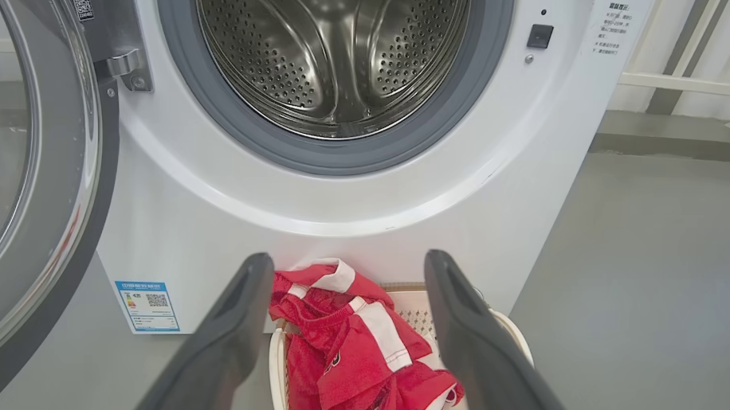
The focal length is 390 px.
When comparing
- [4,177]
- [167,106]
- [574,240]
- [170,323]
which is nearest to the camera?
[4,177]

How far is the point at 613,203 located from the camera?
3.348 ft

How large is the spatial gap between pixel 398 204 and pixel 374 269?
0.332 feet

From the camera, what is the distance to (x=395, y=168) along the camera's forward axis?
46.1cm

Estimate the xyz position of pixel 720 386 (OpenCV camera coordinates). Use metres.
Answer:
(0.555, 0.284, 0.601)

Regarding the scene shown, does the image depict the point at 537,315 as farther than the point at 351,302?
Yes

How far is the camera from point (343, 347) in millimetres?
425

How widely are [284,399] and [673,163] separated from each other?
4.496 ft

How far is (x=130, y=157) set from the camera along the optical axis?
0.398 metres

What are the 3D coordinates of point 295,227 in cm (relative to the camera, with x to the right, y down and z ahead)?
(-8.6, 2.8, 47.8)

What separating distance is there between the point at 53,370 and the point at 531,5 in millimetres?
758

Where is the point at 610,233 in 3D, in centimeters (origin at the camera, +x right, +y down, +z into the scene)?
(57.2, 6.7, 91.2)

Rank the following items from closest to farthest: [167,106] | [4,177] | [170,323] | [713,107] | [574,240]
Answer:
[4,177] → [167,106] → [170,323] → [574,240] → [713,107]

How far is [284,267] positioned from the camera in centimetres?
50.7

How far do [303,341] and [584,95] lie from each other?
1.365 feet

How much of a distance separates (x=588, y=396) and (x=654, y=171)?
89.4cm

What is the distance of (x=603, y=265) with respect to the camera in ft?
2.682

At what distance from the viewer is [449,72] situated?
0.424 m

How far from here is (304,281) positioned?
0.468 meters

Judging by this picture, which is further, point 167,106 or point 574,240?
point 574,240

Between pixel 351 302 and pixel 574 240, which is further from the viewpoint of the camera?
pixel 574 240

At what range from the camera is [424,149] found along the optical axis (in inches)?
17.54

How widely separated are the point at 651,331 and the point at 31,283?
857 millimetres
